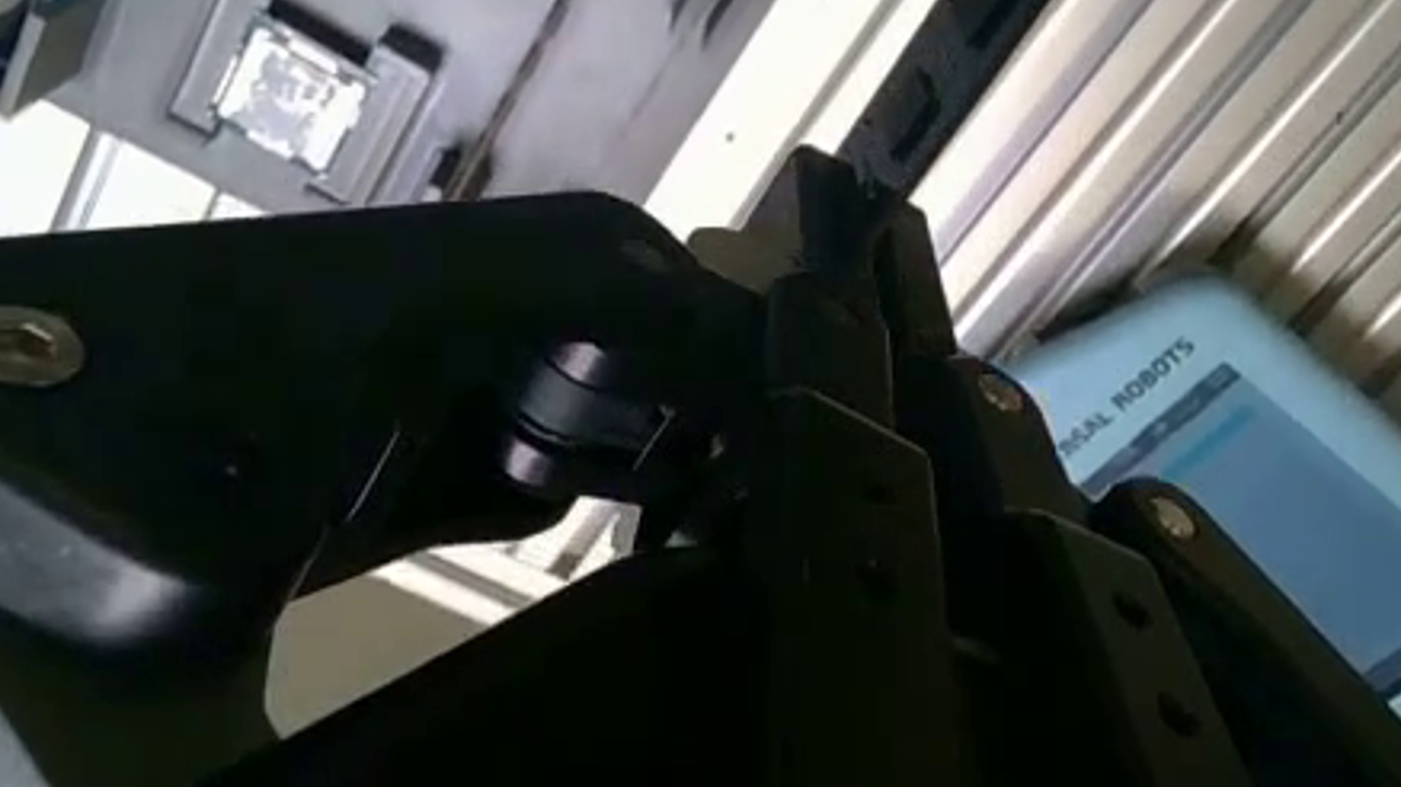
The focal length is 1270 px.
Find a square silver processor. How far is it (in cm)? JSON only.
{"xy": [292, 94], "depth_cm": 35.6}
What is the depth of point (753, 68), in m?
0.376
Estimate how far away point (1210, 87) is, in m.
0.381
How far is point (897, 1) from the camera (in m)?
0.366
